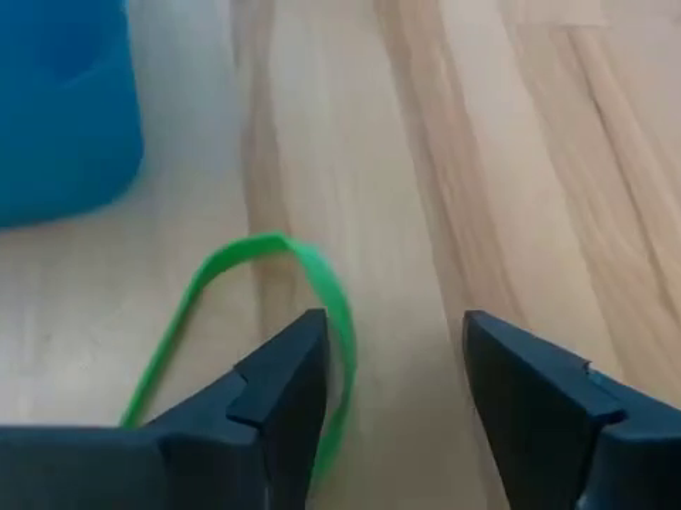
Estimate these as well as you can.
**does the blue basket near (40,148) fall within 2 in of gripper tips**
No

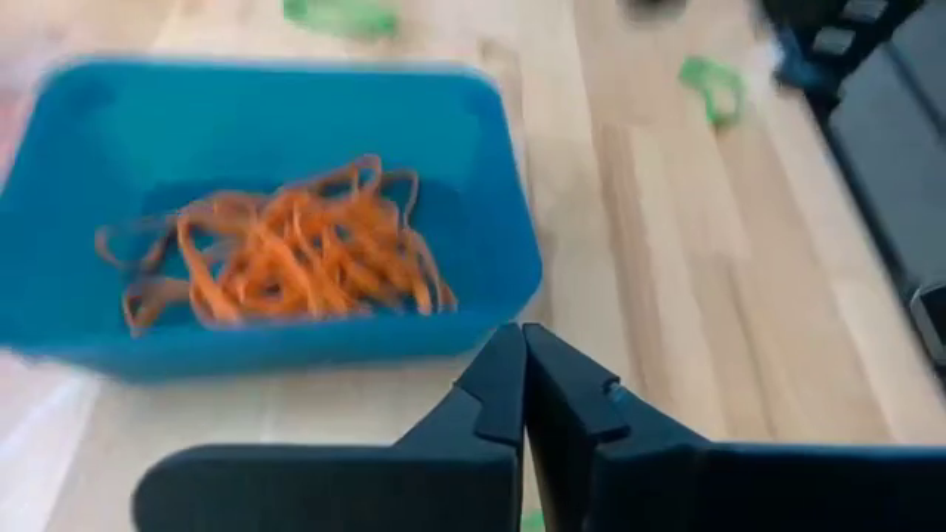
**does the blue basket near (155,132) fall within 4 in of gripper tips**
No

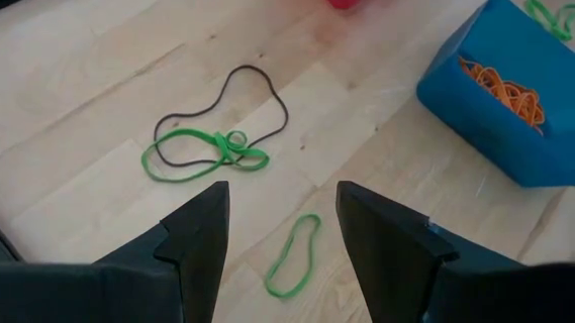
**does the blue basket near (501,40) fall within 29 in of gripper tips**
Yes

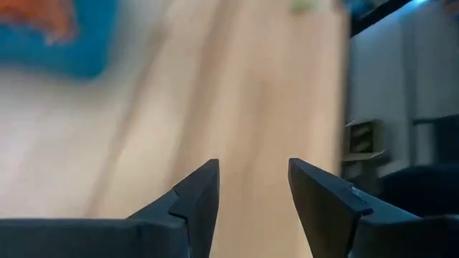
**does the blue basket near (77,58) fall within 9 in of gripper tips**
Yes

